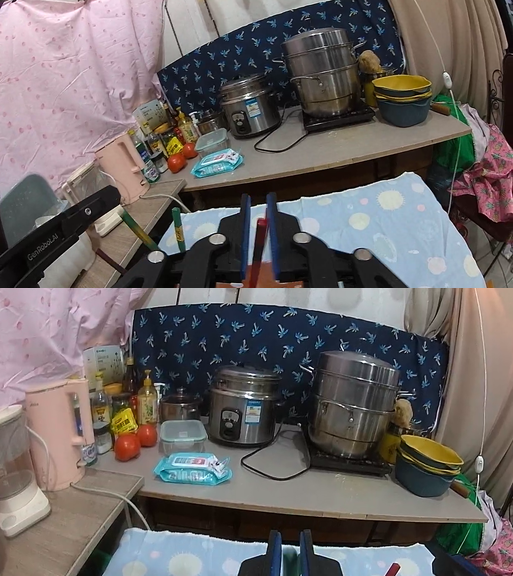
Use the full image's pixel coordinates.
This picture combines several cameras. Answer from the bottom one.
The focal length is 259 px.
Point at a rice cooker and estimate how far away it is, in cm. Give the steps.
Pixel: (244, 407)
Edge pixels: (240, 447), (246, 367)
Apparent size = √((246 − 240)² + (447 − 367)²) = 80 px
Actual size ≈ 26.4 cm
Distance = focal length × actual size / apparent size = 259 × 26.4 / 80 = 85.5 cm
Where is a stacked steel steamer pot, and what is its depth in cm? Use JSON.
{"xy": [353, 404], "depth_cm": 73.5}
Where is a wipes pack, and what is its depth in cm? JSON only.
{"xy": [192, 468], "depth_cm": 61.9}
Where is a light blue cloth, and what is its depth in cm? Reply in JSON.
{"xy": [190, 559], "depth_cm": 42.4}
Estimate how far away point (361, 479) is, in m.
0.804
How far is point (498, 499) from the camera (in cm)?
103.6
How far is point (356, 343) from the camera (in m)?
0.981
